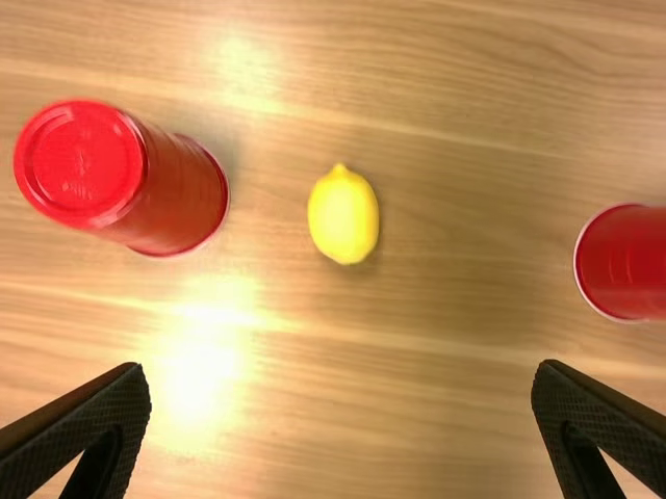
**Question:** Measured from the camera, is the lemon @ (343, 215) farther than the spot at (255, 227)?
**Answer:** No.

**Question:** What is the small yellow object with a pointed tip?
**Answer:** A lemon

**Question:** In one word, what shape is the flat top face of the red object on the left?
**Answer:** Round

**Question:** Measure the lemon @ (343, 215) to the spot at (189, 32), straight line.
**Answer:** About 7.4 in.

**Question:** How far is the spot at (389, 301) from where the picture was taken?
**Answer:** About 12.3 in.

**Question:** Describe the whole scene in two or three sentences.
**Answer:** A small yellow lemon sits on a wood-grain surface between two red upside-down cups, one on the left and one cut off at the right edge. Bright light reflects off the surface, and two dark gripper fingers reach in from the bottom corners.

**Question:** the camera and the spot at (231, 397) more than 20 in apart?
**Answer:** No.

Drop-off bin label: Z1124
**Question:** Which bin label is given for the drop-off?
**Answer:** Z1124

